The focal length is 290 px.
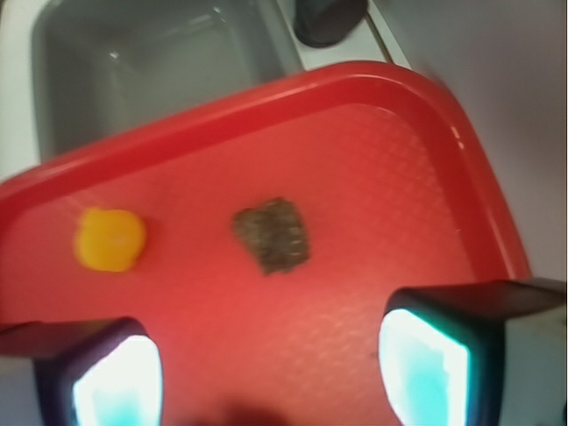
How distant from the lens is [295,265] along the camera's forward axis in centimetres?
13.5

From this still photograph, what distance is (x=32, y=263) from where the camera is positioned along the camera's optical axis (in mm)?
155

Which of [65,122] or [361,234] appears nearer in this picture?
[361,234]

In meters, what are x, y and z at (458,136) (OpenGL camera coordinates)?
(0.094, 0.040, -0.140)

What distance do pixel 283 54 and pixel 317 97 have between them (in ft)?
0.14

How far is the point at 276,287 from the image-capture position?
145 millimetres

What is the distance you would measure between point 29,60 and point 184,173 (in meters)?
0.17

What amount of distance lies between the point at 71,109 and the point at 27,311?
0.14 m

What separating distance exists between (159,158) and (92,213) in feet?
0.14

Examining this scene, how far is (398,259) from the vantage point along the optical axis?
0.14 meters

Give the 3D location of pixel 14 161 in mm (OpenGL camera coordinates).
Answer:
(-168, 37, -179)

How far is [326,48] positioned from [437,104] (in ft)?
0.24

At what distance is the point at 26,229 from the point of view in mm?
159

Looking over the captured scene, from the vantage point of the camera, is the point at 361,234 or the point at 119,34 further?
the point at 119,34

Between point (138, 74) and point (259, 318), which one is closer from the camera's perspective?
point (259, 318)

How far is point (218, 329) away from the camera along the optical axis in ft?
0.47

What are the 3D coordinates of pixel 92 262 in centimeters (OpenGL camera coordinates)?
(-8.3, -2.1, -13.3)

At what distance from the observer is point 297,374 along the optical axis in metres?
0.14

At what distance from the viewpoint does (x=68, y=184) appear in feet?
0.51

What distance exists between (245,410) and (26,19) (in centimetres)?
32.8

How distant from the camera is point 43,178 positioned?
15.0cm
